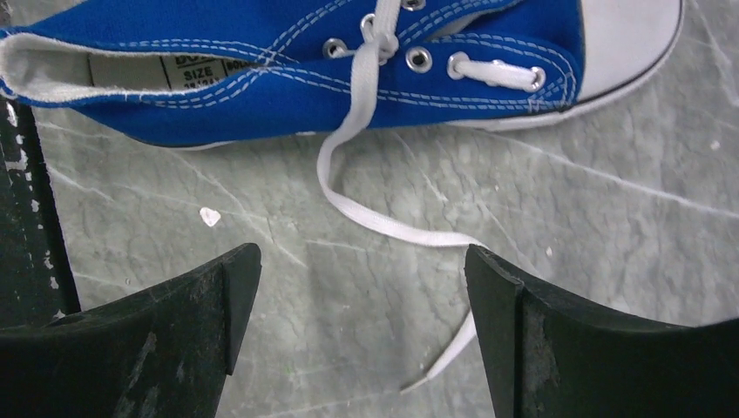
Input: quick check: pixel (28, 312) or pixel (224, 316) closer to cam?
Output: pixel (224, 316)
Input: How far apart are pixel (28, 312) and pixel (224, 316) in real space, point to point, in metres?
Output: 0.152 metres
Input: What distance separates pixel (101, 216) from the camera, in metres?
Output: 0.186 metres
